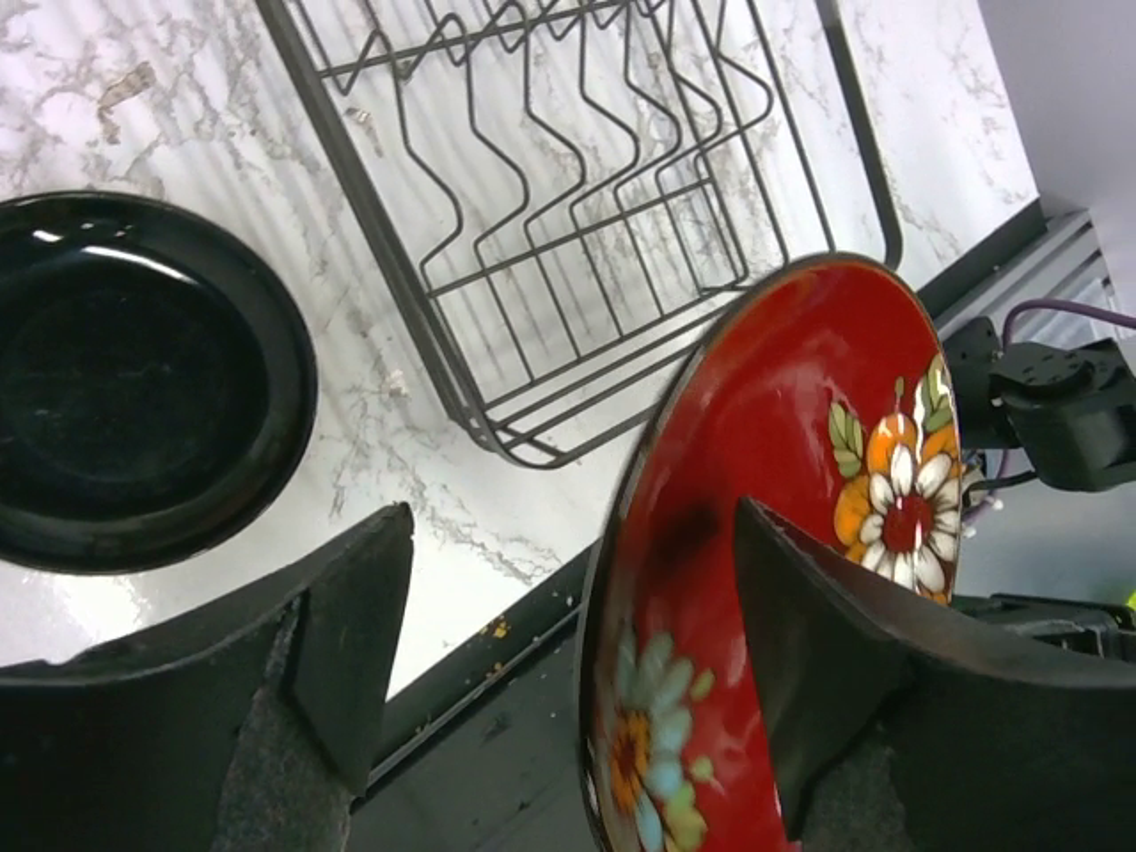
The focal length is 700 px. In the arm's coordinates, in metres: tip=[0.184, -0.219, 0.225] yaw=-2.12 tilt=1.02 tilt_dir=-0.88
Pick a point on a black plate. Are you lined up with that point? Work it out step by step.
Black plate: pixel (125, 382)
Where the gripper would land if lowered straight down: (570, 515)
Offset right in the picture ≈ -0.102 m
Offset up in the picture ≈ 0.046 m
Picture right, in the arm's axes = (cos(yaw), sin(yaw)) = (cos(-2.12), sin(-2.12)) = (-0.522, -0.853)
Picture up, in the arm's axes = (-sin(yaw), cos(yaw)) = (0.853, -0.522)
Move = offset right · picture right + offset up · picture up = -0.102 · (-0.522, -0.853) + 0.046 · (0.853, -0.522) = (0.092, 0.063) m
Target = tip + move = (0.184, -0.219) + (0.092, 0.063) = (0.276, -0.156) m
Distance to move = √(0.092² + 0.063²) = 0.112 m
Lined up (within 0.02 m)? 0.112 ≥ 0.02, so no
